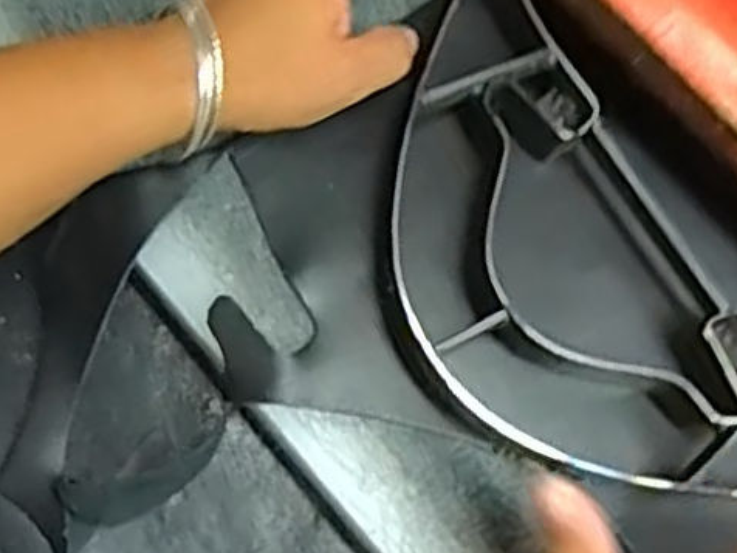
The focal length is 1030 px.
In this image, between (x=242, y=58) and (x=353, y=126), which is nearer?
(x=242, y=58)

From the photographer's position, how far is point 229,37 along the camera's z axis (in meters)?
0.409

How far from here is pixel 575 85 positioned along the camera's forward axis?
45.7 centimetres

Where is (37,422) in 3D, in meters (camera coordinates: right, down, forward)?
(-0.145, 0.064, 0.438)

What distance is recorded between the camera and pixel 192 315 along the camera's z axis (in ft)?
1.439

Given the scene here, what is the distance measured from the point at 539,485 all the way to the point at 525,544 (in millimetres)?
61

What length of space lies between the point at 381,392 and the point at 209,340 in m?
0.076

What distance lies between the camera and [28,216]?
384 mm

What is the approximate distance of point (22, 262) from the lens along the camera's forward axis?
1.527 ft

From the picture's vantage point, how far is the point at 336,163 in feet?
1.508

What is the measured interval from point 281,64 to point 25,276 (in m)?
0.158

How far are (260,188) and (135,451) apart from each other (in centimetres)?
12.9

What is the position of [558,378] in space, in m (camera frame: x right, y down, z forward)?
(0.079, 0.044, 0.453)

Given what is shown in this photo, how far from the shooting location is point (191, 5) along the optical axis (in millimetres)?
420

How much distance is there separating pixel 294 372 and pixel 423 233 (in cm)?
8.3

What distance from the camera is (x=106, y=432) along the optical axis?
17.55 inches

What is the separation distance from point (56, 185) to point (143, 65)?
0.057 metres

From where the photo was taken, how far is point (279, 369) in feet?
1.422

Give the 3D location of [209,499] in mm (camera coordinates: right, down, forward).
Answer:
(-70, 99, 450)
